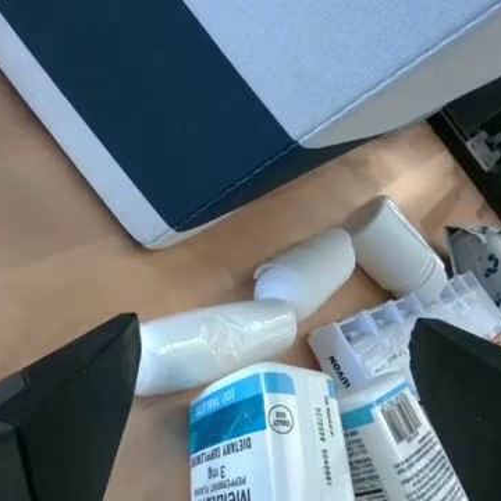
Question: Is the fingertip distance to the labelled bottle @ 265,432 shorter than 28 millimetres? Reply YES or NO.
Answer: NO

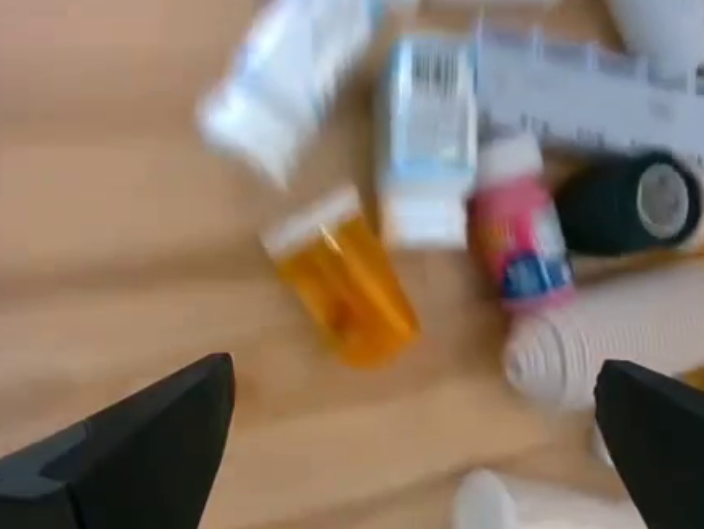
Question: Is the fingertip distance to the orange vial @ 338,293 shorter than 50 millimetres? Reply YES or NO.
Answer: NO

